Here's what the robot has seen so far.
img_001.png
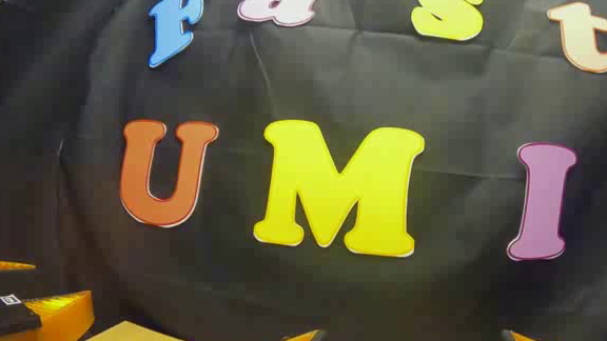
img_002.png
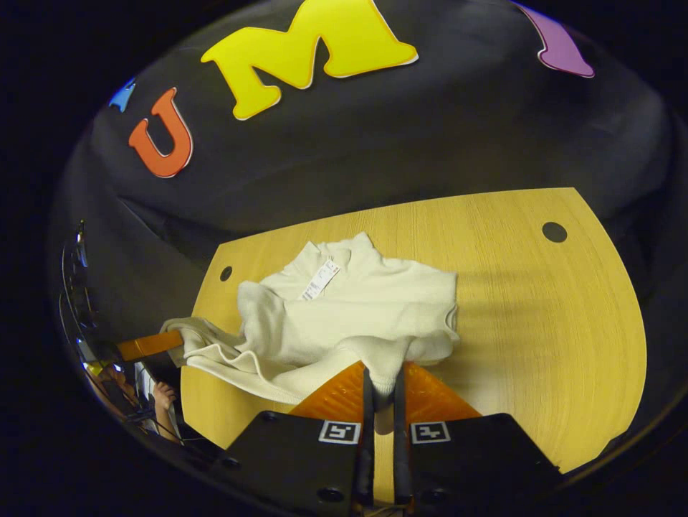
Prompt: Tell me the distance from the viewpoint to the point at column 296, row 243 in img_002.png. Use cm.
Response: 63.9 cm

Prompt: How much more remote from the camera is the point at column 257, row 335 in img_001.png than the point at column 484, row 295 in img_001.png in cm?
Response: 10.5 cm

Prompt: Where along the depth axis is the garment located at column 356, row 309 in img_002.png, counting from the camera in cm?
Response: 42.6 cm

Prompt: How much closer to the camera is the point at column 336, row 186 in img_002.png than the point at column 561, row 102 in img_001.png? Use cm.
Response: 20.7 cm

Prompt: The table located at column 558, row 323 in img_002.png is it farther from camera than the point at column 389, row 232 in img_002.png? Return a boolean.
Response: false

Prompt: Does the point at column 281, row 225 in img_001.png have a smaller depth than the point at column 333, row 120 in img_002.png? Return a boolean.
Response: false

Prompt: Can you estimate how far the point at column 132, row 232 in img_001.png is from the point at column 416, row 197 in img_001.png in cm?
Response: 80.1 cm

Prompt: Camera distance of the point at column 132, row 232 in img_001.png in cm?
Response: 88.9 cm

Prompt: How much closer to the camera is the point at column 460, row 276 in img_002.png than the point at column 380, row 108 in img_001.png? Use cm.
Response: 40.5 cm

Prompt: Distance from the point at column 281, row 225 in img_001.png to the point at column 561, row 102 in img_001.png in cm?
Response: 81.3 cm

